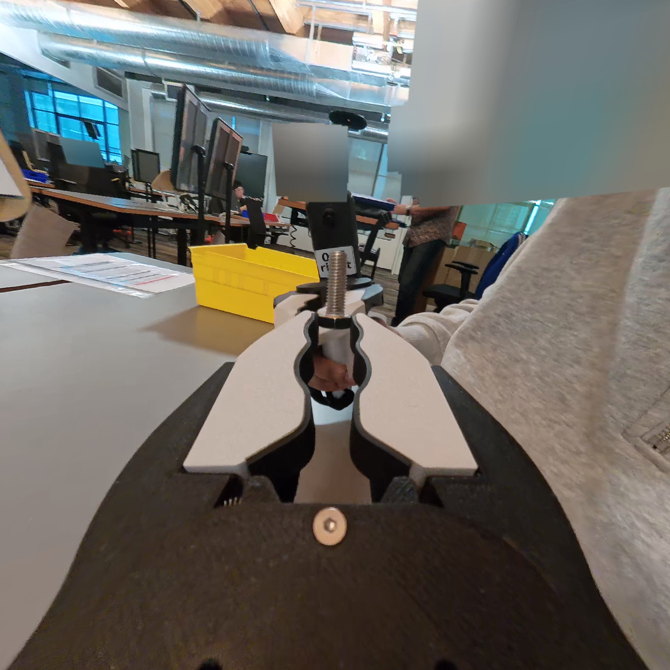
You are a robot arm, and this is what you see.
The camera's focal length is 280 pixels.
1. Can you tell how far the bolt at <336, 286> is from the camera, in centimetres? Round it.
13 cm
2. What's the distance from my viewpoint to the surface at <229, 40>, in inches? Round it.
150 in
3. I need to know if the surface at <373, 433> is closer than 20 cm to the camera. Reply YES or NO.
YES
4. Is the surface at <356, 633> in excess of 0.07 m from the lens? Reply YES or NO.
NO
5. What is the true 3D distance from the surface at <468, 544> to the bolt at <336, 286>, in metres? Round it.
0.11 m
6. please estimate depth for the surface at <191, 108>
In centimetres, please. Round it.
96 cm
